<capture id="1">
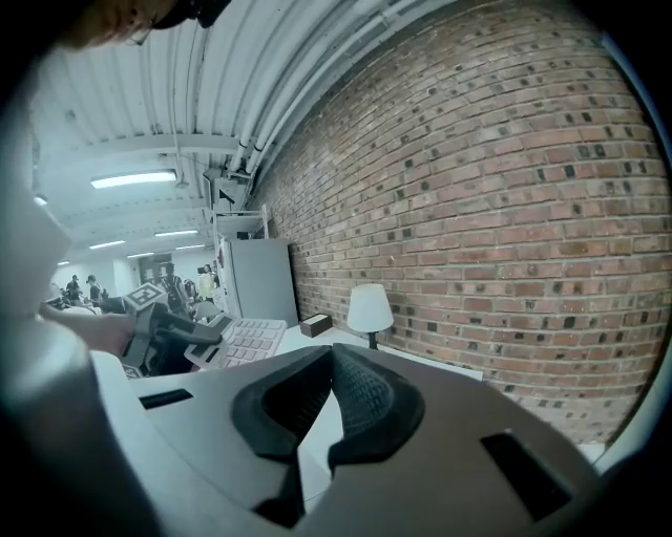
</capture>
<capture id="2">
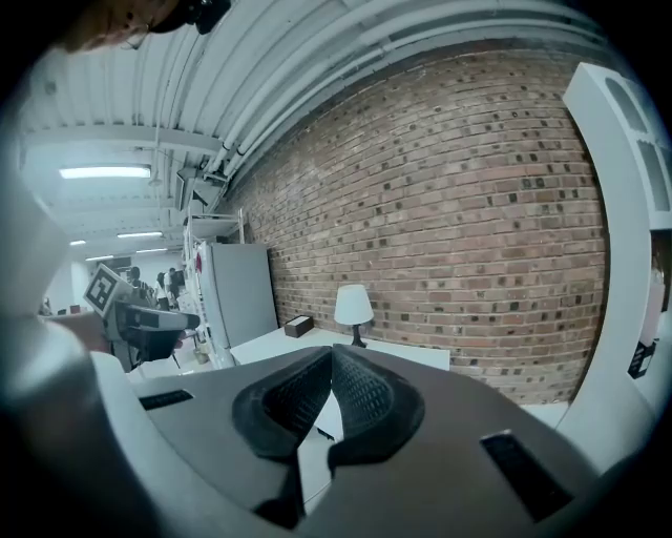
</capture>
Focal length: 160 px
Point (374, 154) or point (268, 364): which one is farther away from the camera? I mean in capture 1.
Point (374, 154)
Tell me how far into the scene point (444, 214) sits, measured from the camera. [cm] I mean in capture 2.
62.5 centimeters
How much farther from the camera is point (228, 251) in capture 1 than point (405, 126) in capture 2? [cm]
42.7 centimeters
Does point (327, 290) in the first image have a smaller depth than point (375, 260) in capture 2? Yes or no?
No
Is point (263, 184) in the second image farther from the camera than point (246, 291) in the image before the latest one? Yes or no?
Yes
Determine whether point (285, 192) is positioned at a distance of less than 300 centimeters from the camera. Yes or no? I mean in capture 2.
Yes
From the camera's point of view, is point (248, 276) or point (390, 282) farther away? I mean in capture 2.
Point (248, 276)
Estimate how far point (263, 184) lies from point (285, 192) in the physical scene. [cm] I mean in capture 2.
43.9 centimeters
